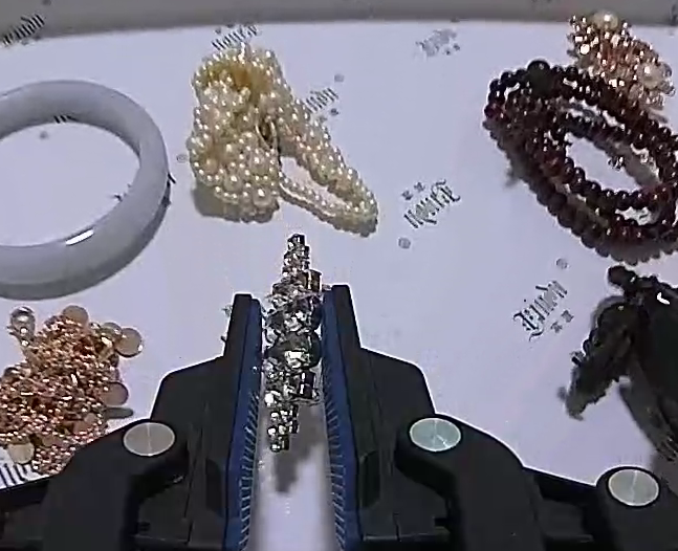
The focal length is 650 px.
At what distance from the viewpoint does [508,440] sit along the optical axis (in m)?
0.142

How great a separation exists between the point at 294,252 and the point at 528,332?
0.204 ft

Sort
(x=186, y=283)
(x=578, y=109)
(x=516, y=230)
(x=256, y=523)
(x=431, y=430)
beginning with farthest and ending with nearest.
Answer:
(x=578, y=109) > (x=516, y=230) > (x=186, y=283) > (x=256, y=523) > (x=431, y=430)

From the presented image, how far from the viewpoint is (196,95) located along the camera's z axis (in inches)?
6.86

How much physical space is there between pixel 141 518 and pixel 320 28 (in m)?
0.184

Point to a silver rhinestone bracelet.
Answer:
(298, 344)

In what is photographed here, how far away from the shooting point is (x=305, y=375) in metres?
0.126

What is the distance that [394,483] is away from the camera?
3.19 inches

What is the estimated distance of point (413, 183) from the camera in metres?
0.180

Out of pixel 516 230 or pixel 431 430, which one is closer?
pixel 431 430

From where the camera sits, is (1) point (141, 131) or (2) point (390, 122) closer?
(1) point (141, 131)

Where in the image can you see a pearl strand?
[269,145]

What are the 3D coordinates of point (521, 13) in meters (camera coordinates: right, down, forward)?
(0.074, -0.100, 0.231)

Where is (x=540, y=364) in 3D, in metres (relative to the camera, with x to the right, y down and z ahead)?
(0.049, 0.023, 0.153)

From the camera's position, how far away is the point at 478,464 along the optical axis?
80 millimetres

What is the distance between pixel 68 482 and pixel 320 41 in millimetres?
177

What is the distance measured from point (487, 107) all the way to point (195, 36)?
10.2 cm

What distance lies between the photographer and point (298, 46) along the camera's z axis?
209mm

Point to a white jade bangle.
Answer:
(49,186)

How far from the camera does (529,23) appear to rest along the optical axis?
23.3 centimetres
